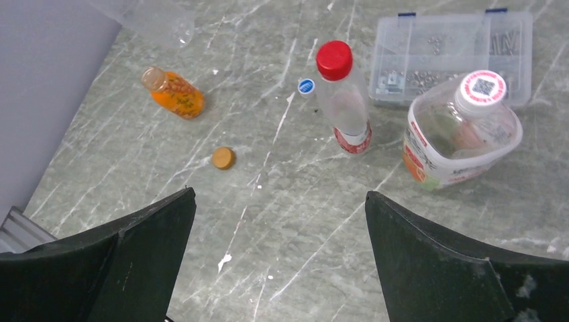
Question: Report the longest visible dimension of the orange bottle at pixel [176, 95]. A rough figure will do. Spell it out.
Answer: twelve centimetres

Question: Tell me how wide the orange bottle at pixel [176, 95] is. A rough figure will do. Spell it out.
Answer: six centimetres

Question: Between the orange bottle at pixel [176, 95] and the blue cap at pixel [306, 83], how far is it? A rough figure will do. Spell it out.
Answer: twenty-three centimetres

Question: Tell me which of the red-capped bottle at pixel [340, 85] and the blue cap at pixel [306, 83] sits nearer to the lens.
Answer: the red-capped bottle

